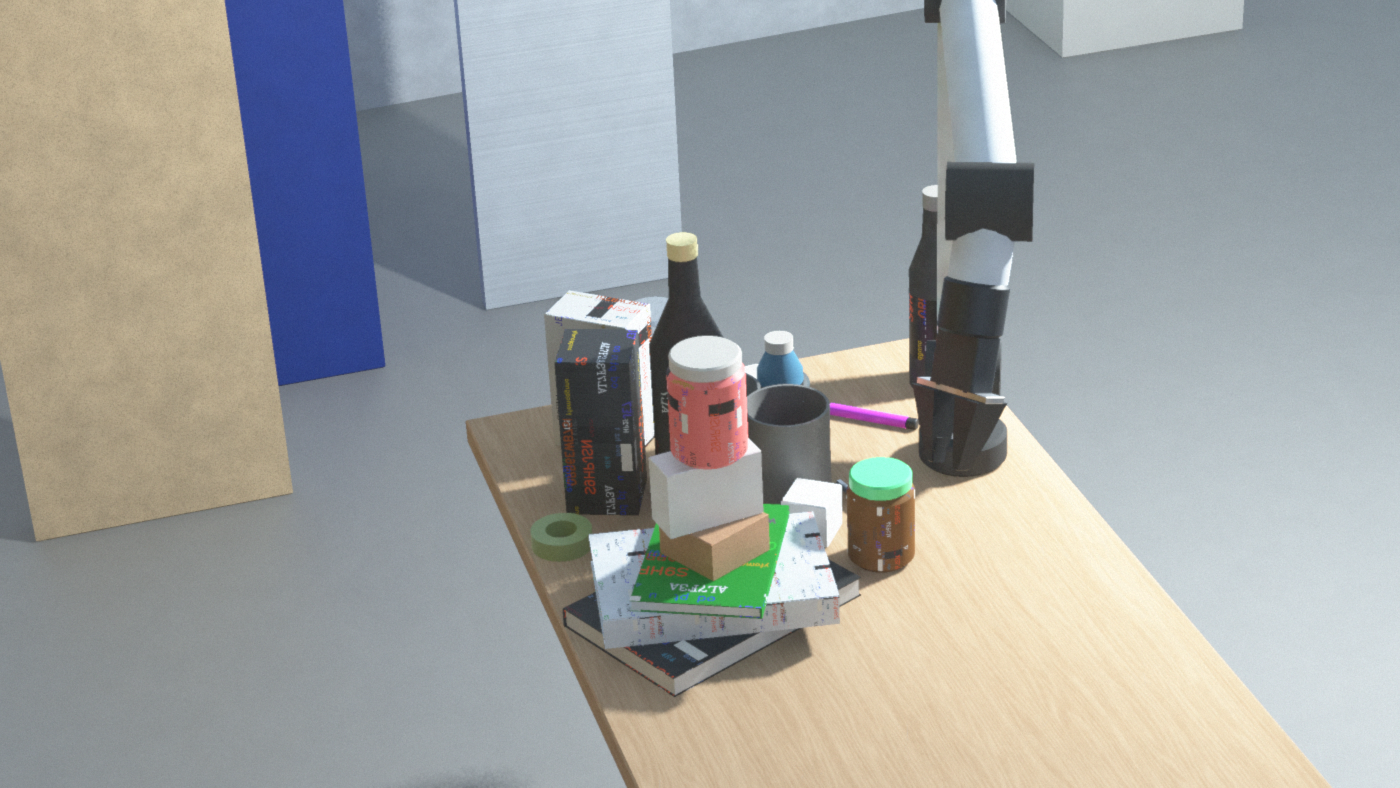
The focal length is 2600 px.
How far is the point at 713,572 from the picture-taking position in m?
2.42

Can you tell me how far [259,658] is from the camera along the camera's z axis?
3536mm

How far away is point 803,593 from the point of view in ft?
7.96

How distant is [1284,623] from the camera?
3.50 meters

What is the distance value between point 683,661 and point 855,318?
1.99 meters

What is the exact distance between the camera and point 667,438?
260.3cm

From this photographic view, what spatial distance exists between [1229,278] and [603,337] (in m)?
2.04

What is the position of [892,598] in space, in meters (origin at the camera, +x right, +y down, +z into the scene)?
(0.185, 0.197, 2.506)

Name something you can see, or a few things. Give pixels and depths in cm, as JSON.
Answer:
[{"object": "mug", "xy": [790, 436], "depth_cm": 259.7}, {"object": "box", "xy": [704, 493], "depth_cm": 241.3}]

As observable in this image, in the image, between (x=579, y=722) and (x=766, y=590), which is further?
(x=579, y=722)

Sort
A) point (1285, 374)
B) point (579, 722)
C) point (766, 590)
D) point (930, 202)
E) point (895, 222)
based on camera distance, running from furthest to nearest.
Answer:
point (895, 222), point (1285, 374), point (579, 722), point (930, 202), point (766, 590)

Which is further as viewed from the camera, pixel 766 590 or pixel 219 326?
pixel 219 326

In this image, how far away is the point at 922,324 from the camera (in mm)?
2816

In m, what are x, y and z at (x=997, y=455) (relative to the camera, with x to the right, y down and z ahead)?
(0.308, 0.064, 2.697)

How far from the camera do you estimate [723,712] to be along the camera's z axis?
7.731 feet

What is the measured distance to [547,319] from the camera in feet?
8.91

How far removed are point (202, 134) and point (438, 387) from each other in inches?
28.60

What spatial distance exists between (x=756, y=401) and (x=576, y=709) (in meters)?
0.87
